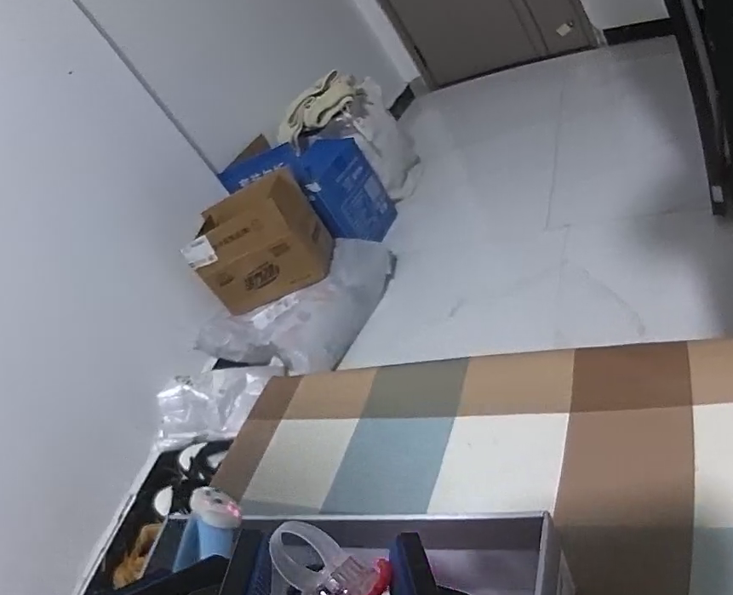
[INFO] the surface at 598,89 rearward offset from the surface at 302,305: 499 millimetres
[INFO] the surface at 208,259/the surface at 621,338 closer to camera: the surface at 621,338
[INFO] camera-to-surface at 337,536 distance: 188 millimetres
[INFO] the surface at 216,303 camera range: 1272 millimetres
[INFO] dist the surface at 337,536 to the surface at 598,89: 1840 millimetres
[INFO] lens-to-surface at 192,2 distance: 1354 millimetres
